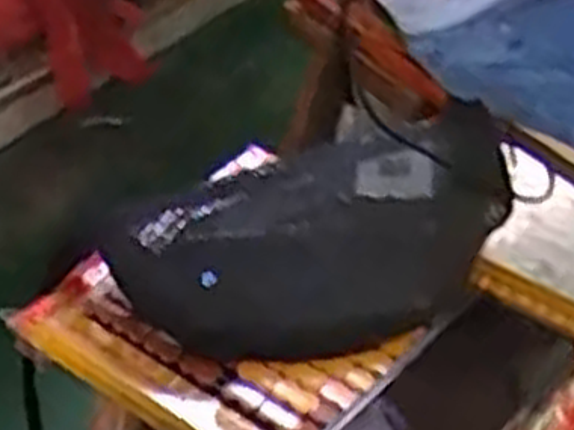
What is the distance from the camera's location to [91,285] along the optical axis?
765 millimetres

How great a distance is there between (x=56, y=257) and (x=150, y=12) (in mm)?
516

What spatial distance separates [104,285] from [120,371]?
0.221 ft

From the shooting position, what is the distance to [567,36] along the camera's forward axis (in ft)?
2.977

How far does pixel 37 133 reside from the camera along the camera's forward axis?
1.696 metres

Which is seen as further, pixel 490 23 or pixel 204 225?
pixel 490 23

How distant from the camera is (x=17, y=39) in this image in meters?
1.737

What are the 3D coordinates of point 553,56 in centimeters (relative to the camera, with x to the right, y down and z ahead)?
(21.7, -13.0, 93.4)

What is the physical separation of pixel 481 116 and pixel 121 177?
77.7cm

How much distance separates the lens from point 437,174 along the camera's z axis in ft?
2.485

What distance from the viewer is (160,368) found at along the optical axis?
0.715 metres

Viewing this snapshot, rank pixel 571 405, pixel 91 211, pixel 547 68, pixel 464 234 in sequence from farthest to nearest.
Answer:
1. pixel 91 211
2. pixel 547 68
3. pixel 464 234
4. pixel 571 405

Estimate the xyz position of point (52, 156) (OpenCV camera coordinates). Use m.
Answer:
(-0.351, -0.088, 1.679)

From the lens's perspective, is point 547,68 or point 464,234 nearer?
point 464,234

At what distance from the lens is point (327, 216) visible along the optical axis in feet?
2.554

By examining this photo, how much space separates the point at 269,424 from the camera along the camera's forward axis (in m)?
0.680

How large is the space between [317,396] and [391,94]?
474 millimetres

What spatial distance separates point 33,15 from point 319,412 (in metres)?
1.192

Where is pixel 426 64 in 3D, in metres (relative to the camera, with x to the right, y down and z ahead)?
(0.128, -0.139, 1.046)

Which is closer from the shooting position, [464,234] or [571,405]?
[571,405]

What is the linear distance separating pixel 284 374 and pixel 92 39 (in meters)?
1.168

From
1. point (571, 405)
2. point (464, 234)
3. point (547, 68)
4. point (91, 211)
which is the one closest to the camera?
point (571, 405)

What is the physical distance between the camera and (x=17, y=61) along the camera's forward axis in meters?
1.738
